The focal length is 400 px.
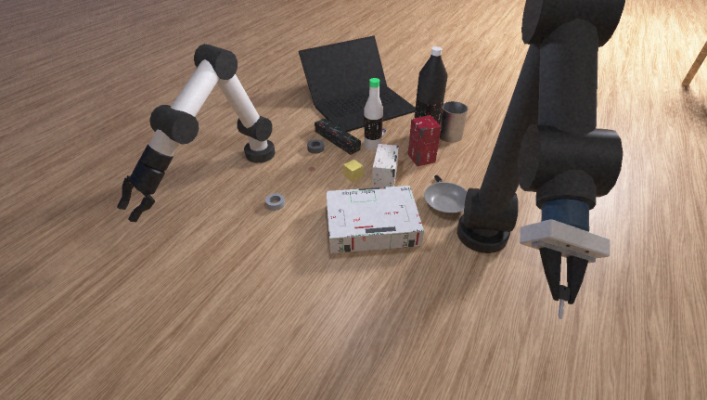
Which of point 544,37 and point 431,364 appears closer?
point 544,37

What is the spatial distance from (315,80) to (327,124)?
257mm

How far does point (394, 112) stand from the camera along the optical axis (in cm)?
148.4

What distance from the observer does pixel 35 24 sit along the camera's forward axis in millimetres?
2228

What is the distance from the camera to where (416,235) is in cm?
97.7

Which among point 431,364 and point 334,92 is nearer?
point 431,364

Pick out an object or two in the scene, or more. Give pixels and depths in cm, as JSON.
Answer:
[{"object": "bowl", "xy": [445, 197], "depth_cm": 114.0}, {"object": "laptop", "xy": [349, 82], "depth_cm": 158.1}, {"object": "box", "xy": [338, 136], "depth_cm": 131.5}]

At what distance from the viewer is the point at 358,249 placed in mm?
990

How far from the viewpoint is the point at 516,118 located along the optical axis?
71.8cm

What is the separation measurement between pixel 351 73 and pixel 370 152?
0.440m

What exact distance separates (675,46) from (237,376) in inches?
98.18

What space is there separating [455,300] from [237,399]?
0.490 meters

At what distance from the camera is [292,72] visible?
1769 millimetres

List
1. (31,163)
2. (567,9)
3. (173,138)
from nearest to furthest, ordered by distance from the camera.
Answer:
(567,9), (173,138), (31,163)

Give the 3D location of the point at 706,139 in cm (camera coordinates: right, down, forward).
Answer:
(123.3, -21.1, 136.3)

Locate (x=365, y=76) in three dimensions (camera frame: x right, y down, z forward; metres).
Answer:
(0.047, -0.497, 1.606)

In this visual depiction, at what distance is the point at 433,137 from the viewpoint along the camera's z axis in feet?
3.937

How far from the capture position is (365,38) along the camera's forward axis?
159.4cm
